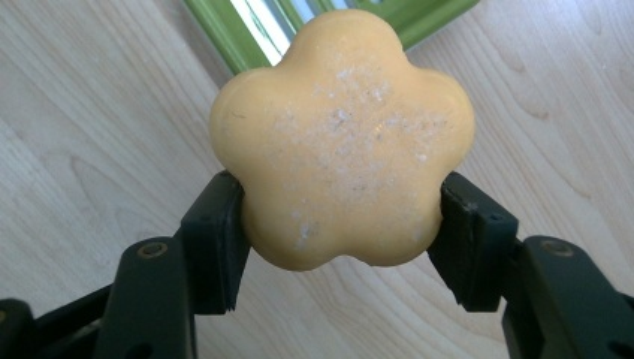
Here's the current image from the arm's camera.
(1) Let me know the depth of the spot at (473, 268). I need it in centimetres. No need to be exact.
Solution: 7 cm
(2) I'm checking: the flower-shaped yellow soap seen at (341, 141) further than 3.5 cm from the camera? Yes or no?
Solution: yes
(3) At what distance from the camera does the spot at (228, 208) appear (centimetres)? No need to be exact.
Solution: 7 cm
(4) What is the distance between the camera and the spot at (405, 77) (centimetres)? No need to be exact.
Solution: 7 cm
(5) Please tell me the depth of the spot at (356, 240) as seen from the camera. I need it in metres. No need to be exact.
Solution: 0.08 m
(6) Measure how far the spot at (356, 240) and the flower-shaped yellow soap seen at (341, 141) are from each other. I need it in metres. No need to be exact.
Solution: 0.02 m
